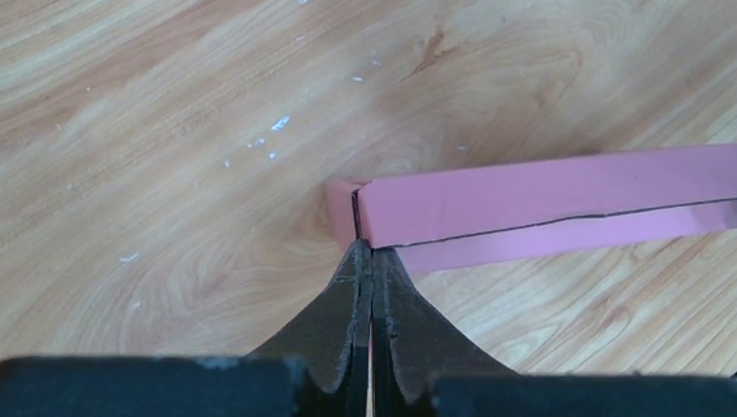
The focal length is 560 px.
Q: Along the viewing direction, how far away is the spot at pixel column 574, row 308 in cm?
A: 24.9
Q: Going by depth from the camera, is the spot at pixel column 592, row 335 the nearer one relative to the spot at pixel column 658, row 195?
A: No.
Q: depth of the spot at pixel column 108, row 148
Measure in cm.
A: 21.9
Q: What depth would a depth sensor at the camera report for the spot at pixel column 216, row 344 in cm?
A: 22.3
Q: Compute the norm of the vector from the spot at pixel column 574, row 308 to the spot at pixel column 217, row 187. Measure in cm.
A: 16.3
